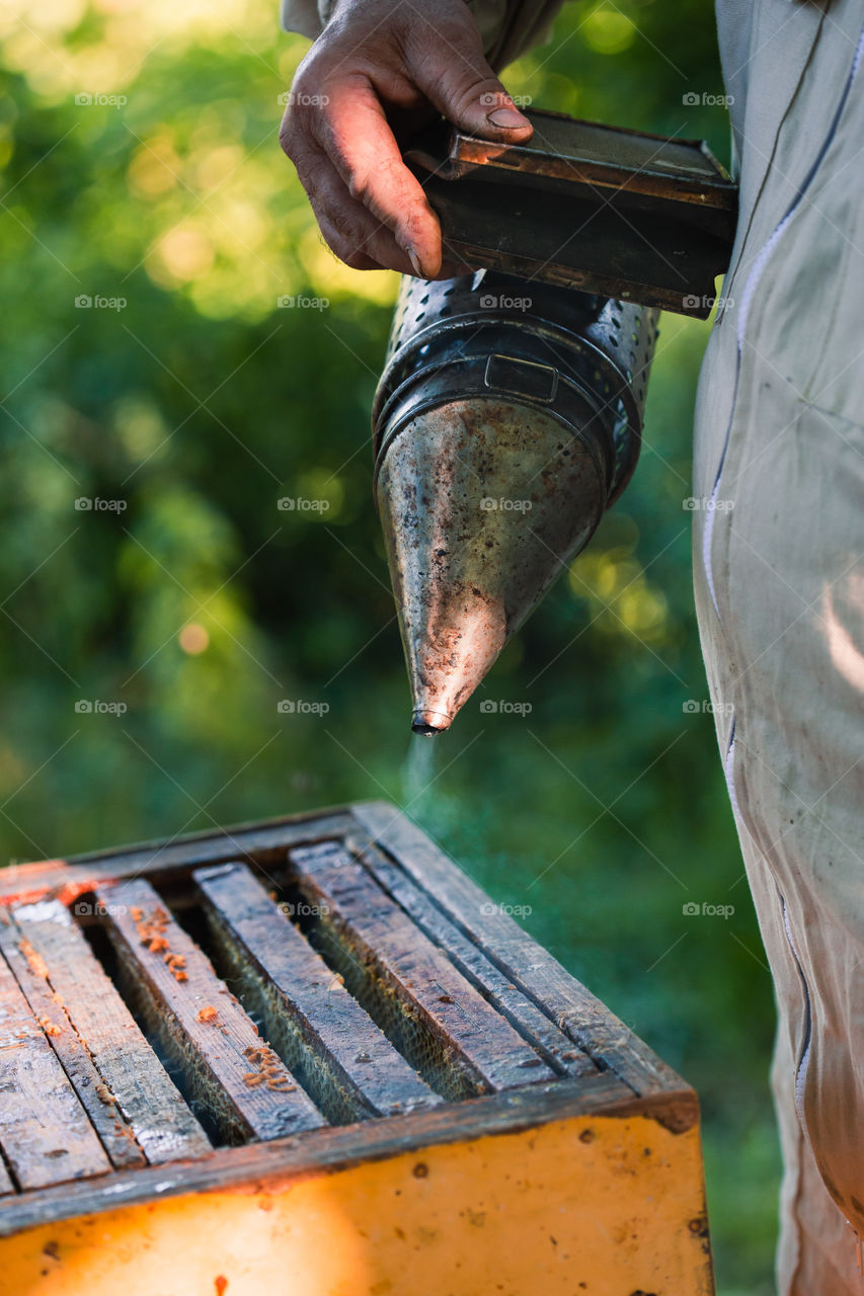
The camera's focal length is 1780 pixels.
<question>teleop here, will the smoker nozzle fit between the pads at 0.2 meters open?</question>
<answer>yes</answer>
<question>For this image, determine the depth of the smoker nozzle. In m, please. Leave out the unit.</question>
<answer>0.680</answer>
